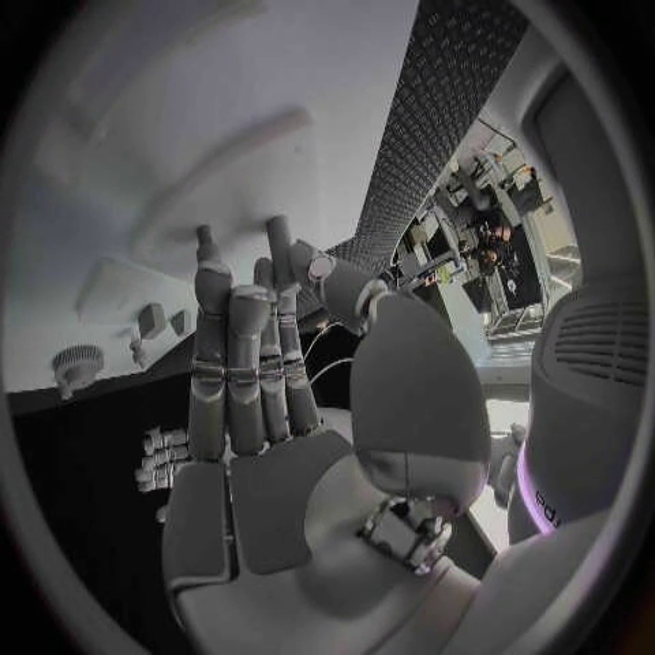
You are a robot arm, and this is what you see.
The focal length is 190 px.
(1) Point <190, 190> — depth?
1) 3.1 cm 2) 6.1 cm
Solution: 2) 6.1 cm
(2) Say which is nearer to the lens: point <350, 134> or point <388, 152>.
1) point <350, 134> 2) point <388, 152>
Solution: 1) point <350, 134>
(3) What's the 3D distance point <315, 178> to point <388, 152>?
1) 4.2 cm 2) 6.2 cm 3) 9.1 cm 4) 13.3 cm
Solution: 2) 6.2 cm
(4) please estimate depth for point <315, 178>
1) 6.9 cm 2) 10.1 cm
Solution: 2) 10.1 cm
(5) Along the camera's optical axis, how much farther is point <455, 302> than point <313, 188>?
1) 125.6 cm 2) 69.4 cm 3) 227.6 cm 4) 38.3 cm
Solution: 3) 227.6 cm
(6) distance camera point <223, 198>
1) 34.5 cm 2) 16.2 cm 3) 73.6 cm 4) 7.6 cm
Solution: 4) 7.6 cm
